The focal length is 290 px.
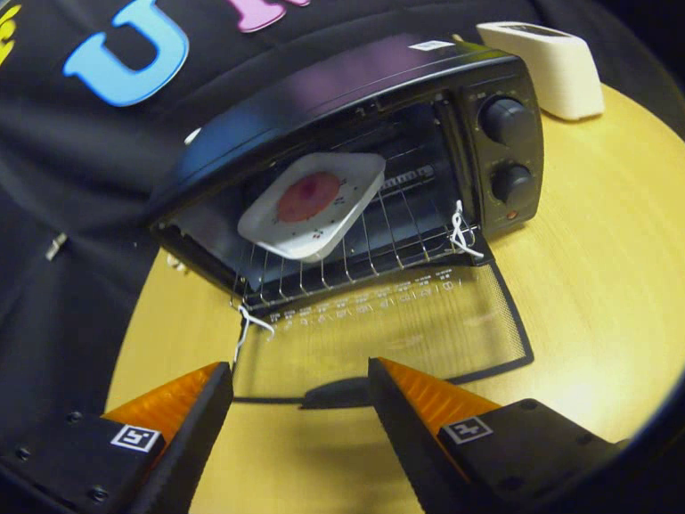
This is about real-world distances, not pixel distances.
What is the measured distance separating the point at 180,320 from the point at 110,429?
408mm

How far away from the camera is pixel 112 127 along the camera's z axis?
1.665 feet

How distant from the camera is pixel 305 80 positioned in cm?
23.3

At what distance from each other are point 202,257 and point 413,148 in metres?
0.265

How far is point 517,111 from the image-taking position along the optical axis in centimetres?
13.8

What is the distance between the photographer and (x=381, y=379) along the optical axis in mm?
129

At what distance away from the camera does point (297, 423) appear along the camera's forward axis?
229 millimetres

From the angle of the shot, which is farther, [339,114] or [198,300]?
[198,300]

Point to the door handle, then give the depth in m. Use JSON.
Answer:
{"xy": [338, 394], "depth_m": 0.238}

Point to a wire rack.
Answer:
[381, 244]

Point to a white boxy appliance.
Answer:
[545,66]

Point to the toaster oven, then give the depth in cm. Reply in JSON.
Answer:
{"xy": [501, 152], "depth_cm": 17.5}

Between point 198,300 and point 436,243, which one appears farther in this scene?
point 198,300

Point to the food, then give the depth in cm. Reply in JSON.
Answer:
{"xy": [308, 196], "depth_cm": 29.9}

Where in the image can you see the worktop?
(613, 271)

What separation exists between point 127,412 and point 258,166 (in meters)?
0.169

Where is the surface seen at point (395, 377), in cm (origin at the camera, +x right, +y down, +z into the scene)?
(2.6, 6.4, 12.5)

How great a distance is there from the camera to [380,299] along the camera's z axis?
28.7 cm

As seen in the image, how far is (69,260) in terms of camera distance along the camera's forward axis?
0.546 metres

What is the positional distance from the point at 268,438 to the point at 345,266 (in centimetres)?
21.2

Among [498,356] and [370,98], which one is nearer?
[370,98]

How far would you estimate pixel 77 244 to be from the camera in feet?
1.862

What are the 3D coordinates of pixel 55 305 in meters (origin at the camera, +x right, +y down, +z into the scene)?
(-0.747, 0.165, 0.478)
